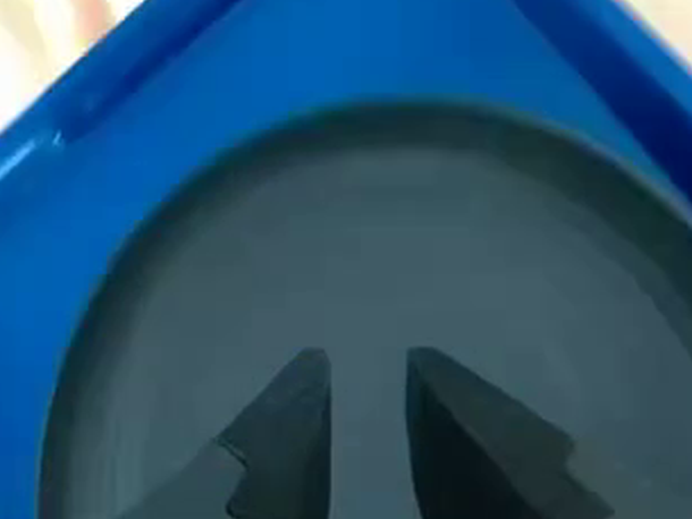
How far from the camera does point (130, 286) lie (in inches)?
10.87

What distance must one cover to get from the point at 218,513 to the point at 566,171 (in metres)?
0.194

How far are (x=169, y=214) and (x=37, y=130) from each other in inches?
4.74

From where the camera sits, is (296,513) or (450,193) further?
(450,193)

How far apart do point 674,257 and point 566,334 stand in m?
0.041

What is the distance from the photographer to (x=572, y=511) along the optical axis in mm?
63

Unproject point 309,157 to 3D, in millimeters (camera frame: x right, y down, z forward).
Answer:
(-13, -36, 261)

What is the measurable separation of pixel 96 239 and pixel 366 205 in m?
0.141

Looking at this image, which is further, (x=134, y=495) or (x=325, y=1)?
(x=325, y=1)

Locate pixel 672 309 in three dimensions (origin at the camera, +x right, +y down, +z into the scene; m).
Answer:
(0.092, 0.014, 0.215)

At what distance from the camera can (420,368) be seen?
0.327 ft

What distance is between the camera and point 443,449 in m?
0.086

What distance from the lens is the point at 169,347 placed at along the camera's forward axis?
28.6 cm

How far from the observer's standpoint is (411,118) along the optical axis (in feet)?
0.810

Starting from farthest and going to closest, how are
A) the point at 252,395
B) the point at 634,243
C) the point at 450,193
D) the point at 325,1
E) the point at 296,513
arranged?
the point at 325,1 > the point at 252,395 > the point at 450,193 > the point at 634,243 > the point at 296,513

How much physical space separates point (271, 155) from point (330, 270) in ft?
0.156

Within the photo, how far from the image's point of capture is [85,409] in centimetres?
28.0

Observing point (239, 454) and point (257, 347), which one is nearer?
point (239, 454)

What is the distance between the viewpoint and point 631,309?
0.224 metres

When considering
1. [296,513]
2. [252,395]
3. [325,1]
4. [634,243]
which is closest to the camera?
[296,513]

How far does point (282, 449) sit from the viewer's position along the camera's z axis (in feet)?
0.237

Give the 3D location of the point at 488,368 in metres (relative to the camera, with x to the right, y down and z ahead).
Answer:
(0.046, 0.035, 0.245)

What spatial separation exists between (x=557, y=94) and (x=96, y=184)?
0.682ft
